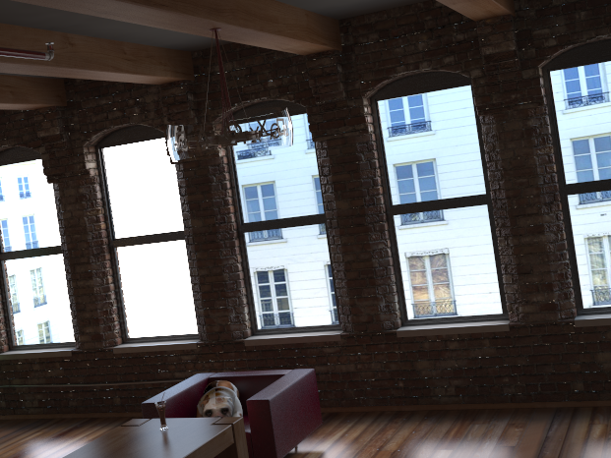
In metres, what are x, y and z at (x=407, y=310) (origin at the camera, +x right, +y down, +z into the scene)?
(0.89, 0.70, 7.65)

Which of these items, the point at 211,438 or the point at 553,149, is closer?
the point at 211,438

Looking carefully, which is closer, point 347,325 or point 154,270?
point 347,325

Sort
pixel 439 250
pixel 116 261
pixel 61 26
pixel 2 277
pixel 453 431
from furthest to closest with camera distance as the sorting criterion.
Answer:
pixel 2 277 → pixel 116 261 → pixel 439 250 → pixel 453 431 → pixel 61 26

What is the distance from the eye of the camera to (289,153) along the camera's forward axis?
7942 mm

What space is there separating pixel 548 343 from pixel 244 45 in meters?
3.63

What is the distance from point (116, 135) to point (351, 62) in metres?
2.62

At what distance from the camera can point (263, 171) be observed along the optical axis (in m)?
8.06

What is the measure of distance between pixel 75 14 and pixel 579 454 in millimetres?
4474

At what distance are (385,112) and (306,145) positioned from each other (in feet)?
2.62

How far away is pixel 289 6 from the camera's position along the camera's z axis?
641 cm

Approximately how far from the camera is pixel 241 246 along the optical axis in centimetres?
819

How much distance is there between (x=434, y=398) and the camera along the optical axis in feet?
24.5

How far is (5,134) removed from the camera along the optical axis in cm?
887

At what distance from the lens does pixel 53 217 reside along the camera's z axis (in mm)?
9041

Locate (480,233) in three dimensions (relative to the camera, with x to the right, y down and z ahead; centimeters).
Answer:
(146, 3, 733)

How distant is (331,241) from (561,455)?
2.70 metres

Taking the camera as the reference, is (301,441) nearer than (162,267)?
Yes

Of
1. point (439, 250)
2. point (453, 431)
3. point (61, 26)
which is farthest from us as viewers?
point (439, 250)

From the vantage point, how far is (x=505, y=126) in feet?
22.9

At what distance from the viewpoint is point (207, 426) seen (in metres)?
5.87

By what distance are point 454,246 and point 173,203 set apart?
2775mm

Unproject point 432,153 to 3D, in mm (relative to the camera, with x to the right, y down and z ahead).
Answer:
(1083, -644, 7433)
